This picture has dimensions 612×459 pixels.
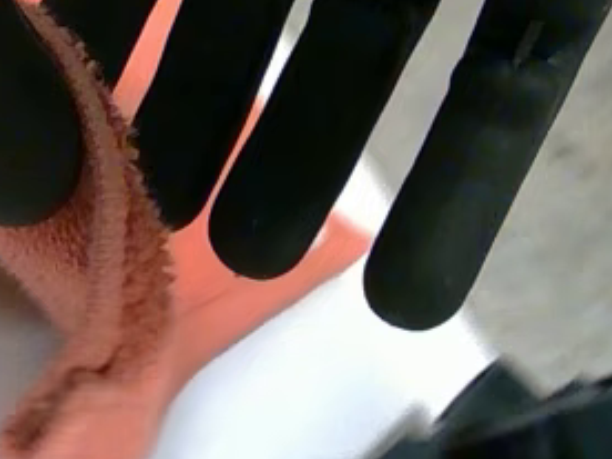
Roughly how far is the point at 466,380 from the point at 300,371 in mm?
214

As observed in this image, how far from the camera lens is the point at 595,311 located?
0.595 m

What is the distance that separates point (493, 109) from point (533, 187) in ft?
1.579

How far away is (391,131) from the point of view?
611 mm

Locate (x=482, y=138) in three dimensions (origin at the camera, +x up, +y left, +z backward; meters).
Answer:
(0.012, -0.023, -0.125)

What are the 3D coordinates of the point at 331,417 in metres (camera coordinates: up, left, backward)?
(-0.076, -0.010, -0.353)

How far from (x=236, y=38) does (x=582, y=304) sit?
502 millimetres

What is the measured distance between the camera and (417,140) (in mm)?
607

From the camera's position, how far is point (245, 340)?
0.325 meters

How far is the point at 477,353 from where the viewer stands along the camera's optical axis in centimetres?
59.7

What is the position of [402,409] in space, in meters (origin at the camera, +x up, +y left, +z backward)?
(-0.086, -0.045, -0.423)

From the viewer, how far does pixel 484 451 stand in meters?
0.219

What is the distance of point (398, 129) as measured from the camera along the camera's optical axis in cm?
60.9

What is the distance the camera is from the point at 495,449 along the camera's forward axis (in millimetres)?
216

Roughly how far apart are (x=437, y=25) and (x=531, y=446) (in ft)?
1.392

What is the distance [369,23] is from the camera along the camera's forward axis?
0.134m
